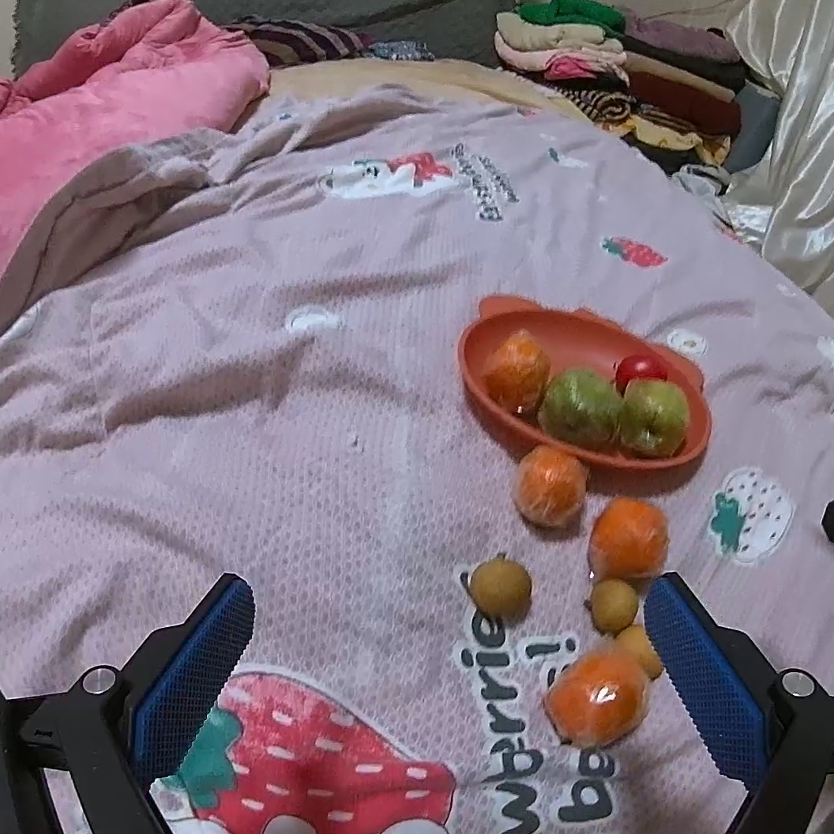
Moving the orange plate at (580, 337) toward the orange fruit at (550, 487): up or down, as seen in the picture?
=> down
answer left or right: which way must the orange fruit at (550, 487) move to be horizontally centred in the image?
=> left
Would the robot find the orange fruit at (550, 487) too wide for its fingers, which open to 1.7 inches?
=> no
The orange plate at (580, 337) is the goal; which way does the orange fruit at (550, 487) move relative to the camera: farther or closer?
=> farther
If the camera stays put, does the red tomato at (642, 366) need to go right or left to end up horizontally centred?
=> left
